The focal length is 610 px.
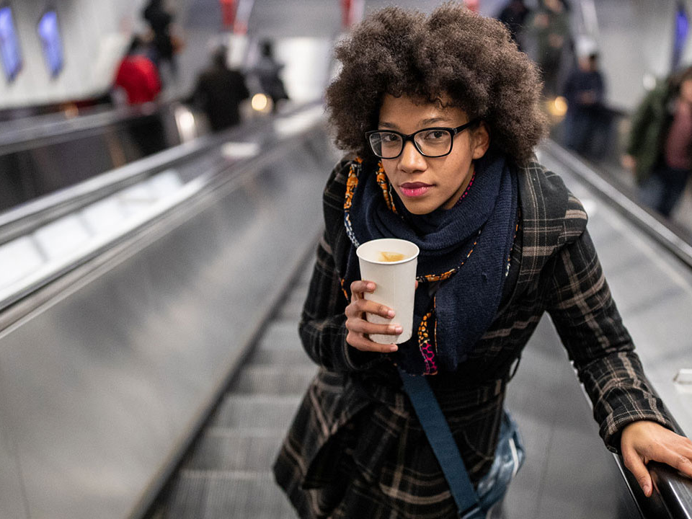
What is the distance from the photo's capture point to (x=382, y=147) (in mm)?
1202

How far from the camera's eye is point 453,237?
3.81 ft

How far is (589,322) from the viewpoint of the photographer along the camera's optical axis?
124 centimetres

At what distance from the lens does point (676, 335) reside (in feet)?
6.91

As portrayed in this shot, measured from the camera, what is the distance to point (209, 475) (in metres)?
2.67

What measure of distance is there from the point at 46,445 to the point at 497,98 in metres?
1.74

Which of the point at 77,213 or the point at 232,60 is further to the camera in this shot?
the point at 232,60

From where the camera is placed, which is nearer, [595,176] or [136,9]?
[595,176]

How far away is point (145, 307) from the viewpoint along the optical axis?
109 inches

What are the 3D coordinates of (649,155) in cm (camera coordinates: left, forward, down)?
(-242, 470, -83)

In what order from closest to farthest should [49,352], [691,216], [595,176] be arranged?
[49,352], [595,176], [691,216]

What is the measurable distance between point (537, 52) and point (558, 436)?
29.4 feet

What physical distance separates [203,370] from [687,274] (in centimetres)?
234

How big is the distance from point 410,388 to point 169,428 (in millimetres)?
1711

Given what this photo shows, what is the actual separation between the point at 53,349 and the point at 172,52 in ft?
37.9

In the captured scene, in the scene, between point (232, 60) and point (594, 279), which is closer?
point (594, 279)

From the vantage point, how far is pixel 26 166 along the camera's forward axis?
629cm

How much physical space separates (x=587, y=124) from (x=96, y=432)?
9.31m

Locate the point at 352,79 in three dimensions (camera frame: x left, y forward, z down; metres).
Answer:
(-0.01, 1.24, -0.37)

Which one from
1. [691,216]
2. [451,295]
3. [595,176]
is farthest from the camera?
[691,216]

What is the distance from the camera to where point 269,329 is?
4.11 metres

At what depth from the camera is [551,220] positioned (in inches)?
46.6

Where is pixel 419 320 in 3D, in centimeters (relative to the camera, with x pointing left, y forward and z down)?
(-15, 122, 12)
